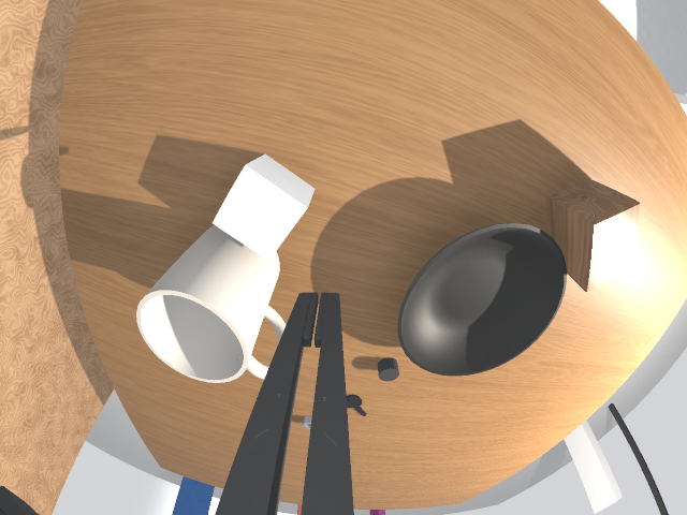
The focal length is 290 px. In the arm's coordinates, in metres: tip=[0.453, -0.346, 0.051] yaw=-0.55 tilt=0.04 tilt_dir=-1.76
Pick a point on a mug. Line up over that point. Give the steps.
Mug: at (220, 290)
Spot straight below the gripper: (332, 200)
Error right in the picture ≈ -0.057 m
Error up in the picture ≈ -0.023 m
Picture right, in the arm's axes = (cos(yaw), sin(yaw)) = (cos(-0.55), sin(-0.55)) = (0.853, -0.523)
Picture up, in the arm's axes = (-sin(yaw), cos(yaw)) = (0.523, 0.853)
Move = error right · picture right + error up · picture up = -0.057 · (0.853, -0.523) + (-0.023) · (0.523, 0.853) = (-0.061, 0.010) m
Goal = tip + move = (0.453, -0.346) + (-0.061, 0.010) = (0.392, -0.336) m
Distance to move = √((-0.061)² + 0.010²) = 0.062 m
Already lined up (within 0.02 m)? 0.062 ≥ 0.02, so no
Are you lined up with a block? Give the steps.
Block: at (263, 205)
Spot straight below the gripper: (332, 200)
Error right in the picture ≈ -0.038 m
Error up in the picture ≈ 0.011 m
Picture right, in the arm's axes = (cos(yaw), sin(yaw)) = (cos(-0.55), sin(-0.55)) = (0.853, -0.523)
Picture up, in the arm's axes = (-sin(yaw), cos(yaw)) = (0.523, 0.853)
Move = error right · picture right + error up · picture up = -0.038 · (0.853, -0.523) + 0.011 · (0.523, 0.853) = (-0.027, 0.029) m
Goal = tip + move = (0.453, -0.346) + (-0.027, 0.029) = (0.426, -0.317) m
Distance to move = √((-0.027)² + 0.029²) = 0.040 m
Lined up (within 0.02 m)? 0.040 ≥ 0.02, so no
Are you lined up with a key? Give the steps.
Key: at (355, 403)
Spot straight below the gripper: (332, 200)
Error right in the picture ≈ 0.024 m
Error up in the picture ≈ -0.247 m
Picture right, in the arm's axes = (cos(yaw), sin(yaw)) = (cos(-0.55), sin(-0.55)) = (0.853, -0.523)
Picture up, in the arm's axes = (-sin(yaw), cos(yaw)) = (0.523, 0.853)
Move = error right · picture right + error up · picture up = 0.024 · (0.853, -0.523) + (-0.247) · (0.523, 0.853) = (-0.109, -0.223) m
Goal = tip + move = (0.453, -0.346) + (-0.109, -0.223) = (0.344, -0.569) m
Distance to move = √((-0.109)² + (-0.223)²) = 0.248 m
Lined up (within 0.02 m)? 0.248 ≥ 0.02, so no
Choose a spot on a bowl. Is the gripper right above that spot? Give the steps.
Bowl: at (482, 299)
Spot straight below the gripper: (332, 200)
Error right in the picture ≈ 0.137 m
Error up in the picture ≈ -0.087 m
Picture right, in the arm's axes = (cos(yaw), sin(yaw)) = (cos(-0.55), sin(-0.55)) = (0.853, -0.523)
Picture up, in the arm's axes = (-sin(yaw), cos(yaw)) = (0.523, 0.853)
Move = error right · picture right + error up · picture up = 0.137 · (0.853, -0.523) + (-0.087) · (0.523, 0.853) = (0.071, -0.146) m
Goal = tip + move = (0.453, -0.346) + (0.071, -0.146) = (0.524, -0.492) m
Distance to move = √(0.071² + (-0.146)²) = 0.162 m
Lined up (within 0.02 m)? 0.162 ≥ 0.02, so no
